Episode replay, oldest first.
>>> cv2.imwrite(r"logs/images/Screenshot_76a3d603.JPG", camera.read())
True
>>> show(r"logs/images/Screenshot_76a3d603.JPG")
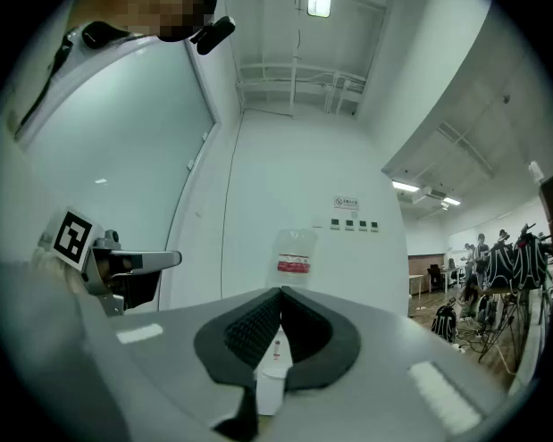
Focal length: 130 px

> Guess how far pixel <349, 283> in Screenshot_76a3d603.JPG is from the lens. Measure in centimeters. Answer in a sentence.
Looking through the camera, pixel <349, 283> in Screenshot_76a3d603.JPG is about 95.5 cm away.
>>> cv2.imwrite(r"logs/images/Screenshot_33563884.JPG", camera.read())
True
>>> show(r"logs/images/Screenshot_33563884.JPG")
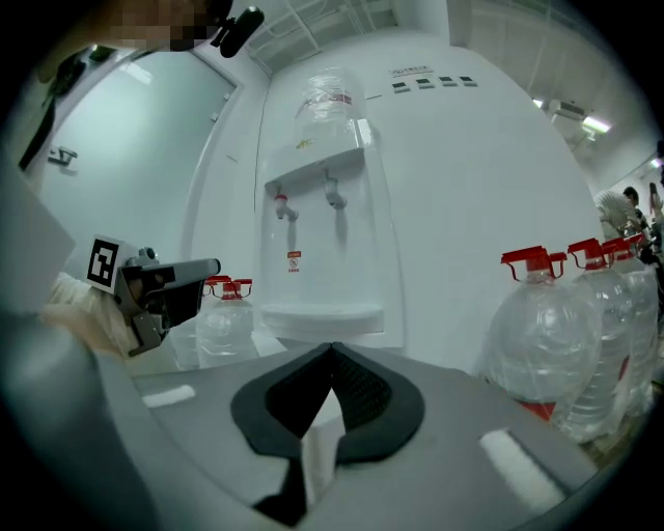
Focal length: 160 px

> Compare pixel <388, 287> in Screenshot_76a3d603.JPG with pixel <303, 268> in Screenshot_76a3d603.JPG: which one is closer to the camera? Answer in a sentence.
Between pixel <388, 287> in Screenshot_76a3d603.JPG and pixel <303, 268> in Screenshot_76a3d603.JPG, the lens is nearest to pixel <303, 268> in Screenshot_76a3d603.JPG.
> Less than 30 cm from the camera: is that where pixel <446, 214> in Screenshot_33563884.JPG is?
Nope
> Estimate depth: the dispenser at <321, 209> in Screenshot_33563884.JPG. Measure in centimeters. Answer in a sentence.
The depth of the dispenser at <321, 209> in Screenshot_33563884.JPG is 31.6 cm.
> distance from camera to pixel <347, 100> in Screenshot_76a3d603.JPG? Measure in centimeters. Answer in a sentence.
The camera sees pixel <347, 100> in Screenshot_76a3d603.JPG at a depth of 153.9 cm.
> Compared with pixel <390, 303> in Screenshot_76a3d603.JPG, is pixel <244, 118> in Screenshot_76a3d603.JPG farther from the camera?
Yep
